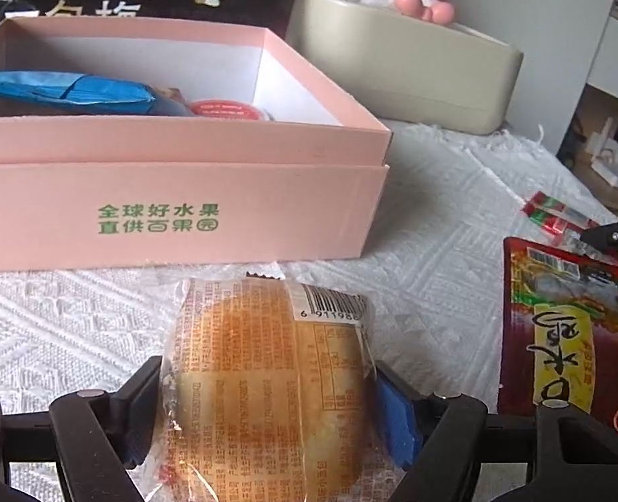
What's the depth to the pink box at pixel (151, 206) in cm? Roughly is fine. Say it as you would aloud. Nineteen centimetres
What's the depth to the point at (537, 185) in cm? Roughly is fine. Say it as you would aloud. Forty-two centimetres
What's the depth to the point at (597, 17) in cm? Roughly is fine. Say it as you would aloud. Ninety-seven centimetres
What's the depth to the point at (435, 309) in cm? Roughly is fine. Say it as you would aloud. Twenty-three centimetres
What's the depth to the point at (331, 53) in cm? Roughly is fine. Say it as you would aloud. Forty-one centimetres
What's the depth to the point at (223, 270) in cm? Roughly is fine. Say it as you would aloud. Twenty-one centimetres
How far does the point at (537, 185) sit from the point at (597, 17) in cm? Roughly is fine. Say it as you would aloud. Ninety centimetres
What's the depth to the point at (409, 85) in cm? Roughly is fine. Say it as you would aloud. Forty-three centimetres
